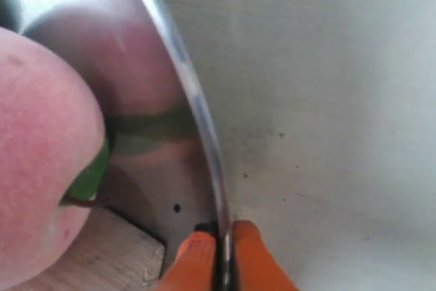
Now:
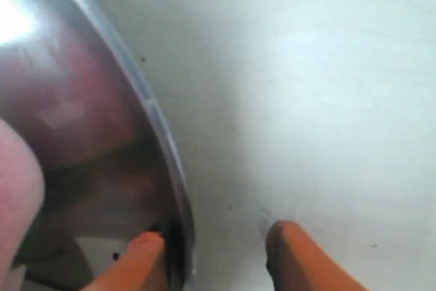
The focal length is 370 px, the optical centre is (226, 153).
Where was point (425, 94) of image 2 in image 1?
out of view
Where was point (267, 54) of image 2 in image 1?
out of view
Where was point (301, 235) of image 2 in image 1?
on the gripper
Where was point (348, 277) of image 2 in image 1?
on the gripper
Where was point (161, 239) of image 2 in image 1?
on the gripper
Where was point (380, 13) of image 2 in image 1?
out of view
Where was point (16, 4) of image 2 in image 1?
out of view
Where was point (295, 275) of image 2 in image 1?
on the gripper
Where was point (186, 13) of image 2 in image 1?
out of view
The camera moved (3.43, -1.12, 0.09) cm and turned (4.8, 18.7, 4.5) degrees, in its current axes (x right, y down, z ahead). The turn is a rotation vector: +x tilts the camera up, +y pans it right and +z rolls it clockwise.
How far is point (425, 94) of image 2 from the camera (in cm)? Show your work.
Match in image 1: out of view, so can't triangulate
Depth by eye: about 12.2 cm
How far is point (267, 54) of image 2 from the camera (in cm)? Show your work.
Match in image 1: out of view, so can't triangulate
Depth by eye: about 12.2 cm
